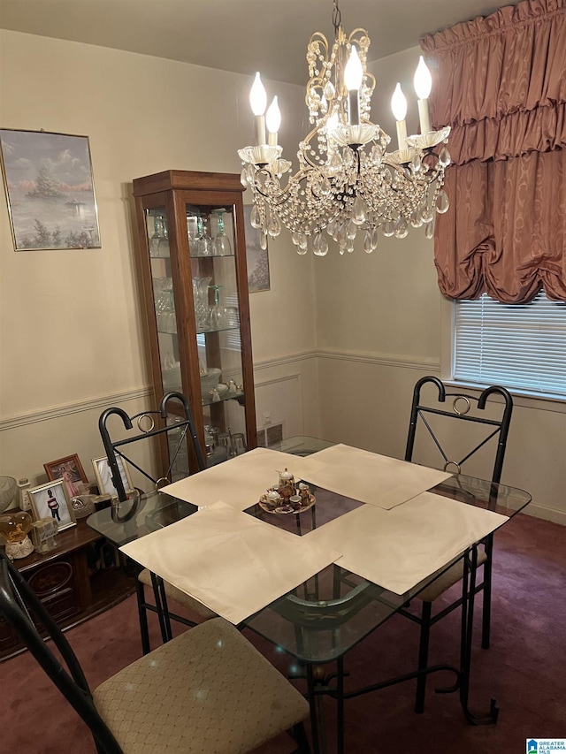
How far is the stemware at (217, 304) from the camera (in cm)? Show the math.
Edges: (216, 285), (217, 330)
True size ≈ 24.2 cm
Size in pixels = √((217 − 216)² + (330 − 285)²) = 45 px
Focal length ≈ 540 px
Depth = focal length × true size ÷ size in pixels = 540 × 24.2 ÷ 45 = 290.4 cm
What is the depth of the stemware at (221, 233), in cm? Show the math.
Edges: (220, 210), (223, 256)
True size ≈ 24.7 cm
Size in pixels = √((223 − 220)² + (256 − 210)²) = 46 px
Depth = focal length × true size ÷ size in pixels = 540 × 24.7 ÷ 46 = 290.0 cm
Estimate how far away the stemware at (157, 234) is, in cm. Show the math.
Edges: (160, 215), (152, 257)
True size ≈ 21.5 cm
Size in pixels = √((160 − 152)² + (257 − 215)²) = 43 px
Depth = focal length × true size ÷ size in pixels = 540 × 21.5 ÷ 43 = 270.0 cm
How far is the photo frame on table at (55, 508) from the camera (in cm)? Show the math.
Edges: (45, 483), (60, 532)
True size ≈ 23.7 cm
Size in pixels = √((60 − 45)² + (532 − 483)²) = 51 px
Depth = focal length × true size ÷ size in pixels = 540 × 23.7 ÷ 51 = 250.9 cm
